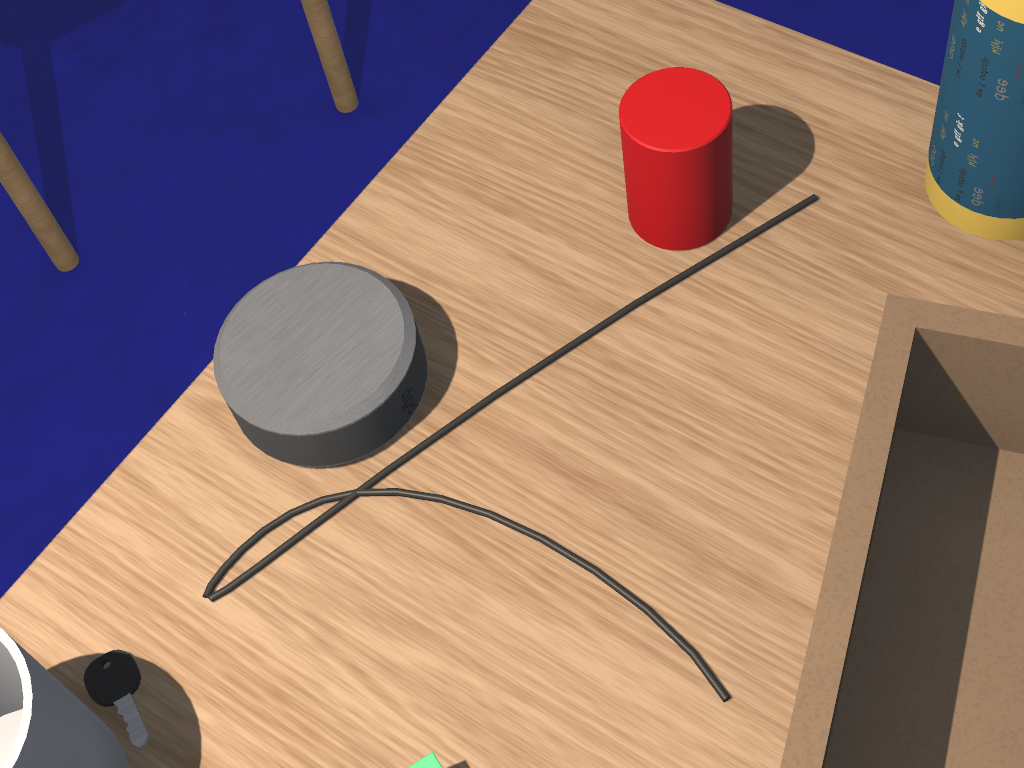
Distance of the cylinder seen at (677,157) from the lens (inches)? Estimated at 23.2 inches.
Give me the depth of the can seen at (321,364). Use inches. I'd estimate 23.3 inches.
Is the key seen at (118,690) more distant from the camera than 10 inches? yes
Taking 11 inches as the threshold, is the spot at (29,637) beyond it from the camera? yes
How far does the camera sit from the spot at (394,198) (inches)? Close to 26.7 inches.
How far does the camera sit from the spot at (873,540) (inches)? Close to 21.9 inches.
